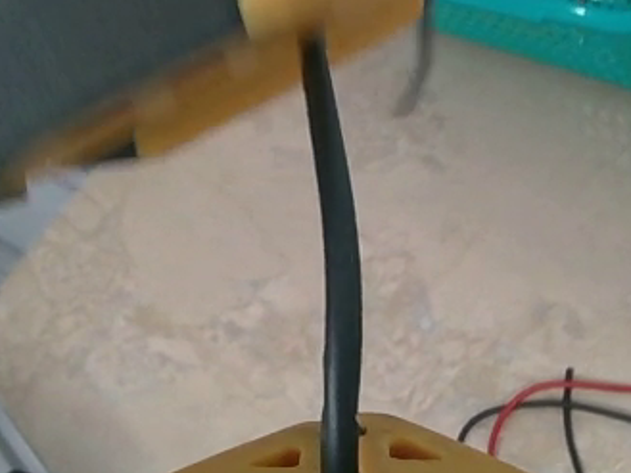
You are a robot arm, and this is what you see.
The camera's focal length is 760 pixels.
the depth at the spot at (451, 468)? 7.9 cm.
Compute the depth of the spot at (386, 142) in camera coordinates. 49.5 cm.
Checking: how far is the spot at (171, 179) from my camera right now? 57.8 cm.
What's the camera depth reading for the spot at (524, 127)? 44.9 cm.
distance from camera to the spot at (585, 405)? 36.2 cm.
